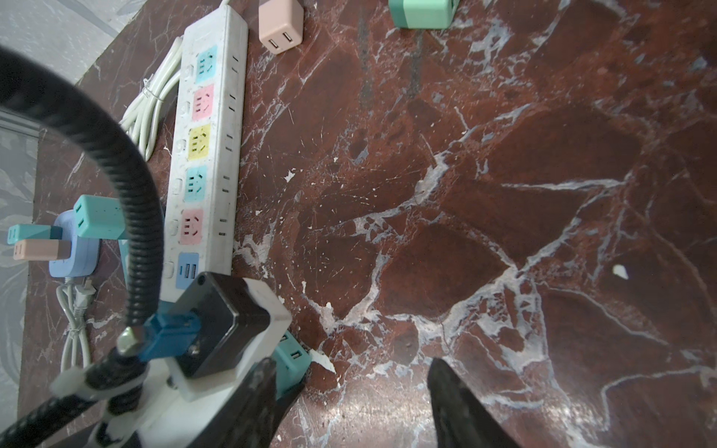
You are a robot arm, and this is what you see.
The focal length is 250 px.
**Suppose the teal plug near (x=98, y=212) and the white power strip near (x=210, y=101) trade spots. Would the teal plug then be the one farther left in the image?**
no

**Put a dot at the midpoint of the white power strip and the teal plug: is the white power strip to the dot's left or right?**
right

